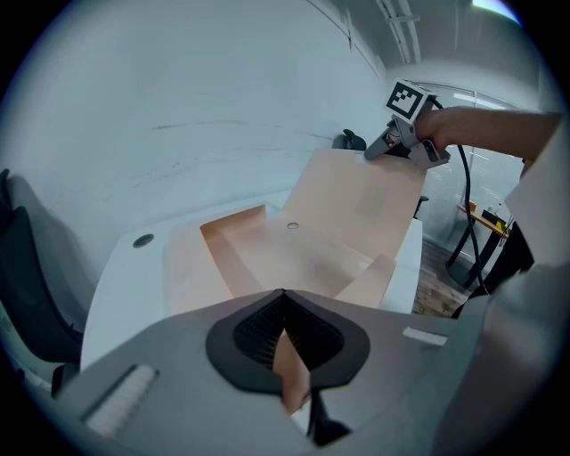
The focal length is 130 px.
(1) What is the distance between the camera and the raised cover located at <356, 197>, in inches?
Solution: Roughly 11.4 in.
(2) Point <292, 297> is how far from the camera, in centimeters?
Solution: 9.1 cm, roughly.
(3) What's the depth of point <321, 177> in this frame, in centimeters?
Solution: About 35.8 cm.
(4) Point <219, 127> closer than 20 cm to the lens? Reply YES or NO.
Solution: NO
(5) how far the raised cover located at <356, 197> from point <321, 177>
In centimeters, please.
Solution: approx 11.8 cm
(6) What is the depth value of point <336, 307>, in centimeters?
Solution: Close to 7.5 cm.
